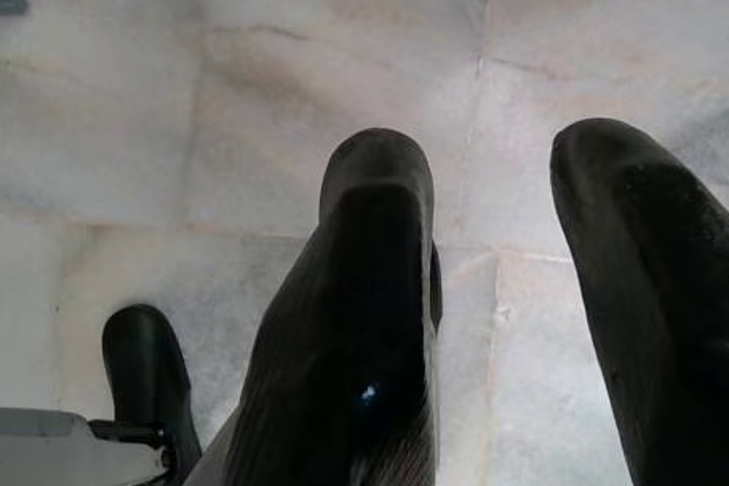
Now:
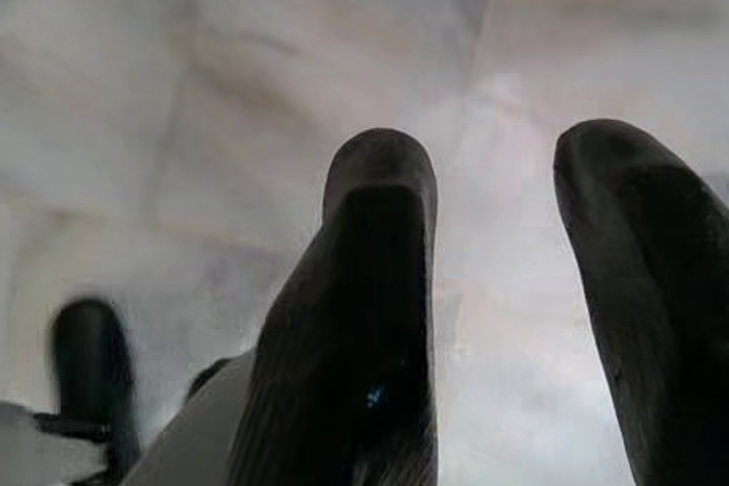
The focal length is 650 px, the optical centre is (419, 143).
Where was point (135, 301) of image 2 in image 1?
[179, 305]
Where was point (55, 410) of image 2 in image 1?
[109, 416]
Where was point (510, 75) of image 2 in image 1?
[521, 35]
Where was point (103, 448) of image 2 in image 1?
[160, 452]
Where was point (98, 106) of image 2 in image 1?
[117, 116]
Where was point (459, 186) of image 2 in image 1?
[484, 151]
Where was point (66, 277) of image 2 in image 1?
[108, 289]
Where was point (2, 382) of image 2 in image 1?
[58, 401]
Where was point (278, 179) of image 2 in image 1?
[305, 166]
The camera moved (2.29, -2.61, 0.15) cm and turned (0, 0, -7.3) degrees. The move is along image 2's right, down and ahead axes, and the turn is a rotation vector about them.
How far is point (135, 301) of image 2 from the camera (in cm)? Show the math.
Match in image 1: (179, 305)
Lens distortion: small
Without the rotation = (179, 305) rotated by (0, 0, 7.3) degrees = (160, 273)
Disparity in y = 273 - 301 = -28 px
Pixels from centre = 273 - 143 = 130 px
Depth = (focal length · move down - pixels from centre · move ahead) / disparity = (650 · (-2.61) - 130 · 0.15) / (-28) = (-1696.5 - 19.5) / (-28) = -1716 / (-28) = 61.3 cm
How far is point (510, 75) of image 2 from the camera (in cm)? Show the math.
Match in image 1: (521, 35)
Lens distortion: small
Without the rotation = (521, 35) rotated by (0, 0, 7.3) degrees = (534, 49)
Disparity in y = 49 - 75 = -26 px
Pixels from centre = 49 - 143 = -94 px
Depth = (focal length · move down - pixels from centre · move ahead) / disparity = (650 · (-2.61) - (-94) · 0.15) / (-26) = (-1696.5 - (-14.1)) / (-26) = -1682.4 / (-26) = 64.7 cm
